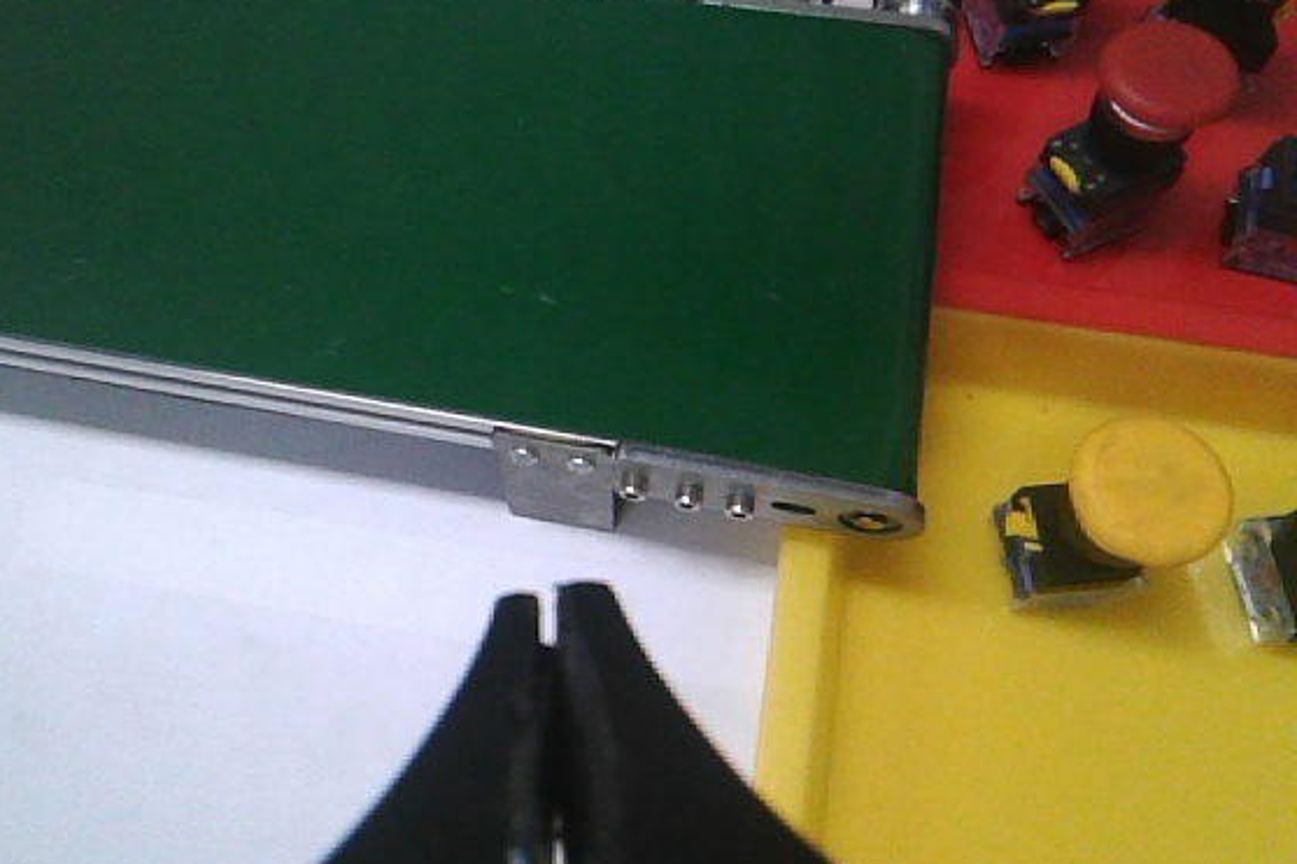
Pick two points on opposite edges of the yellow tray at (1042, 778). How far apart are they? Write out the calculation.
True size ≈ 14.4 cm
Edges: (776, 631), (1246, 631)
Size in the image = 1246 − 776 = 470 px
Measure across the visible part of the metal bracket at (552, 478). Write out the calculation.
True size ≈ 3.3 cm
Edges: (501, 472), (612, 485)
Size in the image = √((612 − 501)² + (485 − 472)²) = 112 px
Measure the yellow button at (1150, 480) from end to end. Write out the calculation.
True size ≈ 3.6 cm
Edges: (1150, 420), (1150, 564)
Size in the image = 564 − 420 = 144 px
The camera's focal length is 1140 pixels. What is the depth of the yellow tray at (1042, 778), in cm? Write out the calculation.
Distance from the camera = focal length × true size ÷ size in the image = 1140 × 14.4 ÷ 470 = 34.9 cm
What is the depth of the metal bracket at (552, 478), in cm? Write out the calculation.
Distance from the camera = focal length × true size ÷ size in the image = 1140 × 3.3 ÷ 112 = 33.6 cm
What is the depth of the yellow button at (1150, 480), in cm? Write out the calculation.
Distance from the camera = focal length × true size ÷ size in the image = 1140 × 3.6 ÷ 144 = 28.5 cm
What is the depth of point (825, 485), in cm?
29.4
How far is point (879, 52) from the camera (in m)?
0.35
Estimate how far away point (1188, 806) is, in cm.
32.1
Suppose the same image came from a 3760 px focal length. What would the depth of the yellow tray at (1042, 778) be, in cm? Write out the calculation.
Distance from the camera = focal length × true size ÷ size in the image = 3760 × 14.4 ÷ 470 = 115.2 cm
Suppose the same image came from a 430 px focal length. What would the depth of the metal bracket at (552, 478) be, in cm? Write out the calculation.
Distance from the camera = focal length × true size ÷ size in the image = 430 × 3.3 ÷ 112 = 12.7 cm
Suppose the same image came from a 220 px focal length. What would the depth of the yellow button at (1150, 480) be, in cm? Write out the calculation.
Distance from the camera = focal length × true size ÷ size in the image = 220 × 3.6 ÷ 144 = 5.5 cm
